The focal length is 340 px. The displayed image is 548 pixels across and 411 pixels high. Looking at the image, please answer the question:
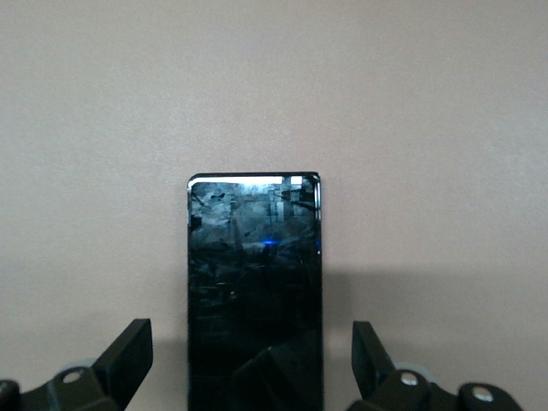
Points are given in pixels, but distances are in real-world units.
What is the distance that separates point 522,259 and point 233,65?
20.1 centimetres

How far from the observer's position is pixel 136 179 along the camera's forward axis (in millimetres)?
193

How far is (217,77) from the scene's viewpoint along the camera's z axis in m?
0.20

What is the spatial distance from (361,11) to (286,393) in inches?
8.64

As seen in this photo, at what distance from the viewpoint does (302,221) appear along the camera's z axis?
182 millimetres

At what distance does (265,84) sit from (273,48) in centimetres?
2.2

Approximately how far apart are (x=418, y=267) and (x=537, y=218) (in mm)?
76

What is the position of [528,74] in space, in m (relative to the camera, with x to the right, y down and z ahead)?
(0.151, -0.078, 0.198)

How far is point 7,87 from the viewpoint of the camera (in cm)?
19.5

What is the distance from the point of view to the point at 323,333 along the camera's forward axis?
181 millimetres

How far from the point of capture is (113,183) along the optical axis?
0.19m

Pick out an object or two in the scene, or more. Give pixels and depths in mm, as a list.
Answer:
- slim black slab [254, 293]: 180 mm

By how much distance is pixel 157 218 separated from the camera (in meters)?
0.19

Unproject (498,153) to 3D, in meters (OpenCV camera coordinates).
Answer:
(0.131, -0.030, 0.196)

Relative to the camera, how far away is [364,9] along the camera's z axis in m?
0.20
